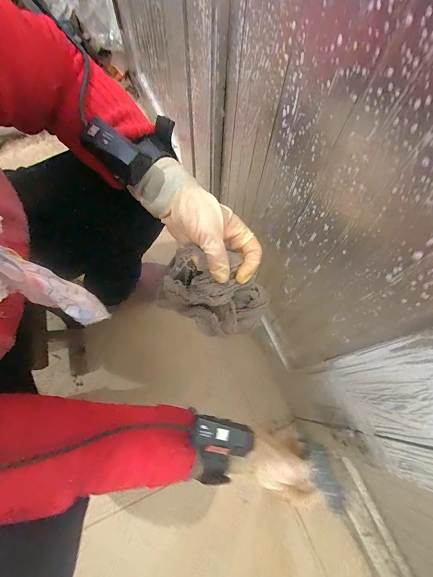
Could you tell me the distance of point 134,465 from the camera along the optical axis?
11.84 inches

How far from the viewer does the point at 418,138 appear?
170 mm

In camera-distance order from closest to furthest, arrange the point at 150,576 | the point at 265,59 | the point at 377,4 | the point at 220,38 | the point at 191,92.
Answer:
the point at 377,4 < the point at 265,59 < the point at 220,38 < the point at 191,92 < the point at 150,576

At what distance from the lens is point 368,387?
0.295 metres

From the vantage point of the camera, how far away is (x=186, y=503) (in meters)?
0.554

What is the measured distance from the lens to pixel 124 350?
0.670 metres

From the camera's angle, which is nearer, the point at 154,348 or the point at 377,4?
the point at 377,4

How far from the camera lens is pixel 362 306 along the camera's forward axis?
0.280 metres

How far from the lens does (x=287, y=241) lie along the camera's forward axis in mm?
375

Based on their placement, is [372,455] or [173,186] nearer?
[173,186]

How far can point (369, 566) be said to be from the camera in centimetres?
51.9

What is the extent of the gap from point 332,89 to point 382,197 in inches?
3.62

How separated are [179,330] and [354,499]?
48.9cm

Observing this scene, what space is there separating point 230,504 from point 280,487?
0.860 ft

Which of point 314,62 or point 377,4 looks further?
point 314,62

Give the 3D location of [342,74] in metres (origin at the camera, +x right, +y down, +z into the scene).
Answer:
(0.089, -0.152, 0.202)

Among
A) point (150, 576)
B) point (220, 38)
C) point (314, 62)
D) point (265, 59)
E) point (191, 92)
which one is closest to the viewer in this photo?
point (314, 62)

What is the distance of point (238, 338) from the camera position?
0.694 metres

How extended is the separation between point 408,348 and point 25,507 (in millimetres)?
329

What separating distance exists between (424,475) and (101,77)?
1.677 ft

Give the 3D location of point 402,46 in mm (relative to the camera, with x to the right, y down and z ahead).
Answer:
(104, -135, 159)

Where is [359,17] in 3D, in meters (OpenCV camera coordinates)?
(0.088, -0.167, 0.176)

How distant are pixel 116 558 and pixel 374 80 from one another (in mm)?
773
